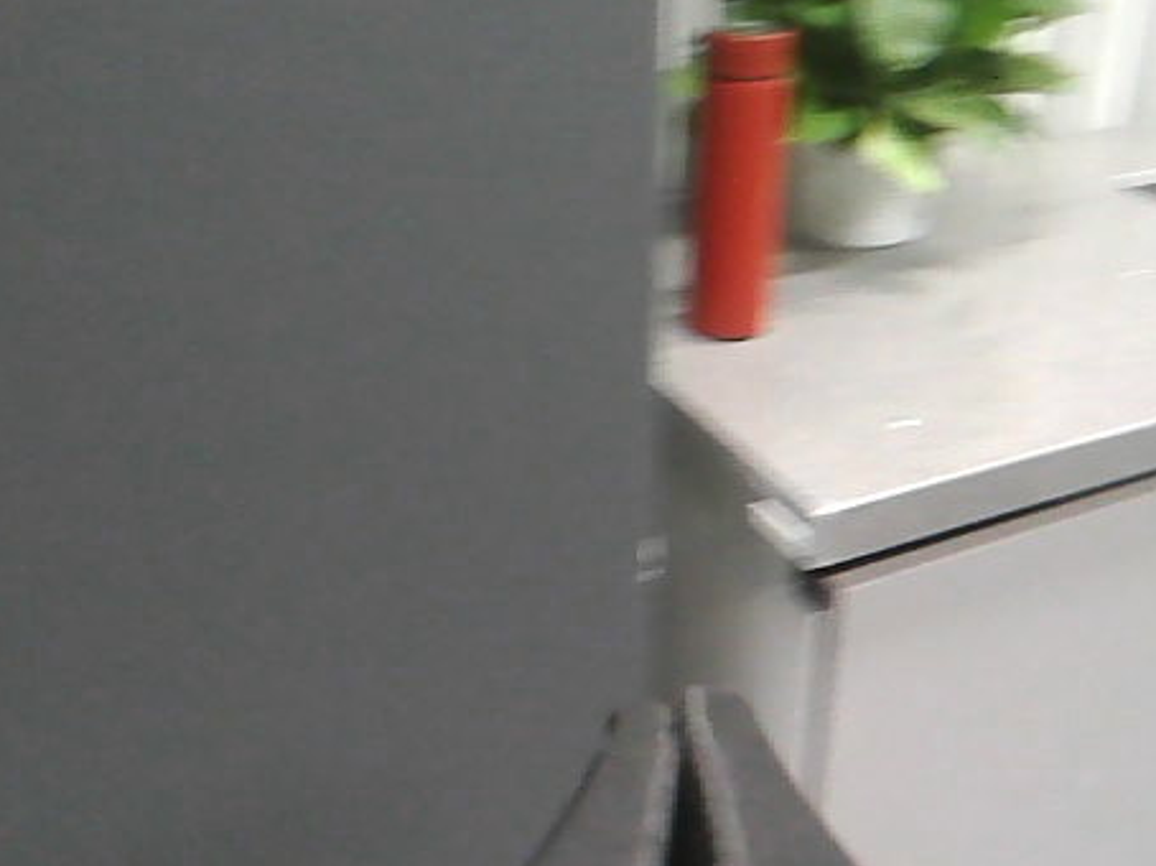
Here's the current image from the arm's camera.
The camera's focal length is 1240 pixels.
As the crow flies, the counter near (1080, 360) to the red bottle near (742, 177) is 0.30 meters.
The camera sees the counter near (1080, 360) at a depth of 0.97 meters.
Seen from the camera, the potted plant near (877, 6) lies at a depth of 0.97 meters.
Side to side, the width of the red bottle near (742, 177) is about 0.07 meters.
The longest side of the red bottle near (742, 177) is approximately 0.24 meters.
